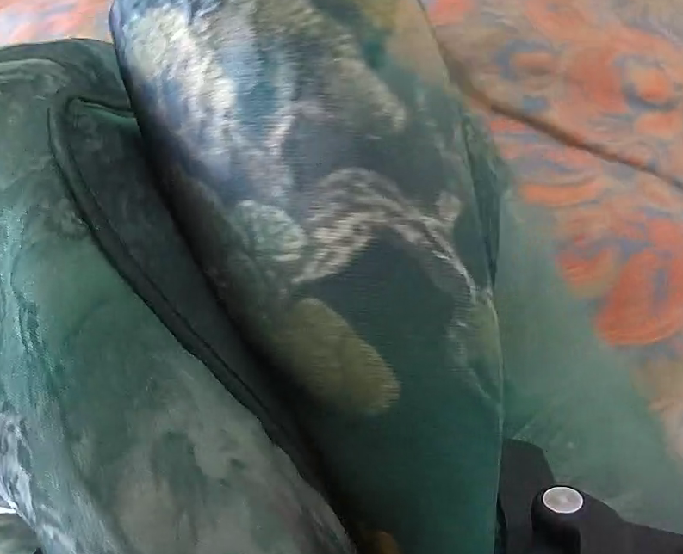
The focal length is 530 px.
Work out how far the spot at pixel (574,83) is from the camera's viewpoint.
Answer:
38.2 centimetres from the camera.
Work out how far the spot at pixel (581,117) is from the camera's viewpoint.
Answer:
37.0 centimetres from the camera.
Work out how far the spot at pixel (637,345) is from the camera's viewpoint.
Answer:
29.8 centimetres from the camera.
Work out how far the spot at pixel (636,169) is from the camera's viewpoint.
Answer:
35.6 centimetres from the camera.
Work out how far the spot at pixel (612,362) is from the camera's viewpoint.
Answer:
27.4 centimetres from the camera.
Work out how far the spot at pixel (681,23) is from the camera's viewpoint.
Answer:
42.6 centimetres from the camera.
